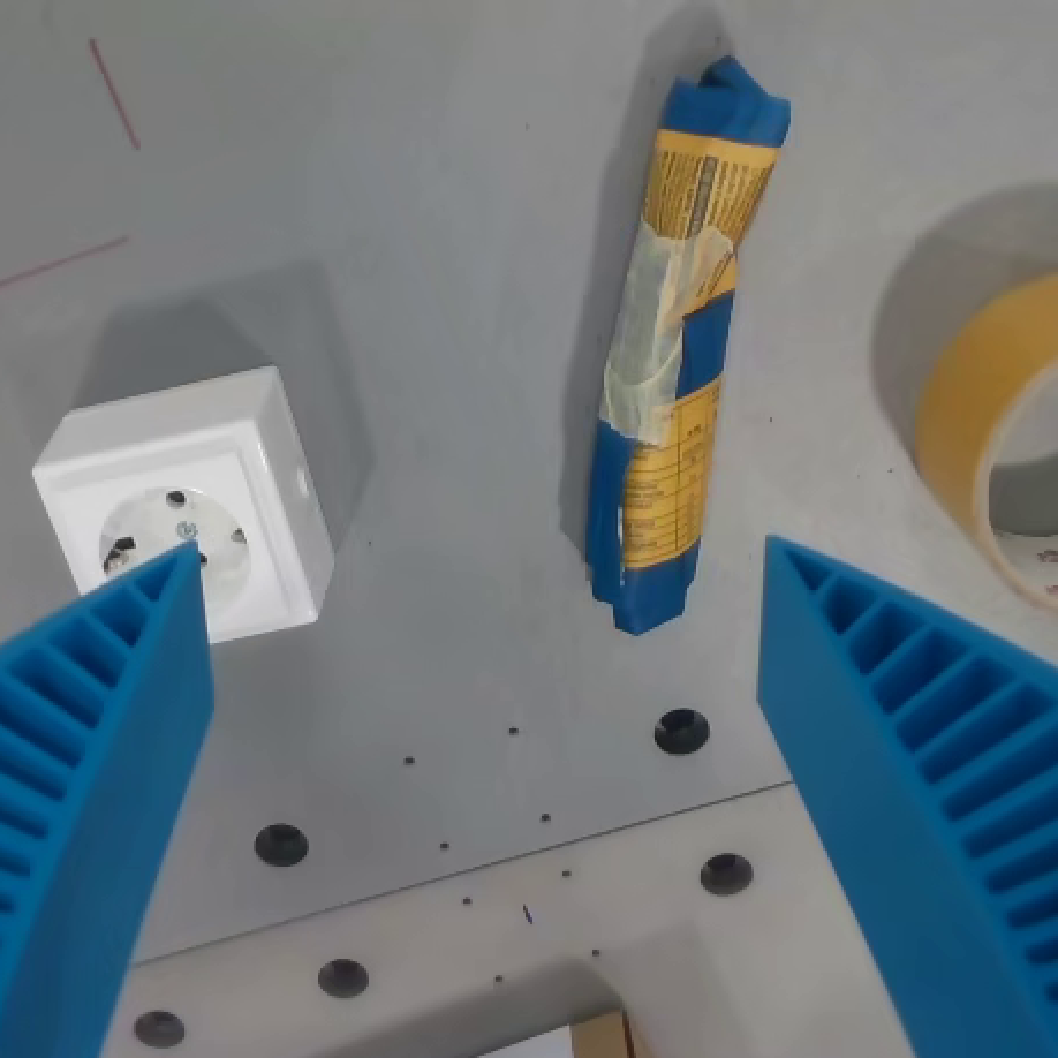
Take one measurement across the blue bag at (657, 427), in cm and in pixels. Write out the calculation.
True size ≈ 15.7 cm
Edges: (616, 626), (735, 60)
Size in pixels = √((735 − 616)² + (626 − 60)²) = 578 px
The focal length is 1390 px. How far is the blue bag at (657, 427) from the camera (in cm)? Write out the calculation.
Distance = focal length × true size ÷ size in pixels = 1390 × 15.7 ÷ 578 = 37.8 cm
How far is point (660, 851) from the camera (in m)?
0.48
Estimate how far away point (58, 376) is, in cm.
40.2
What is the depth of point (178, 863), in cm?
47.6
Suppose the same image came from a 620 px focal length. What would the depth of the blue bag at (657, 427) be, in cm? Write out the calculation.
Distance = focal length × true size ÷ size in pixels = 620 × 15.7 ÷ 578 = 16.8 cm
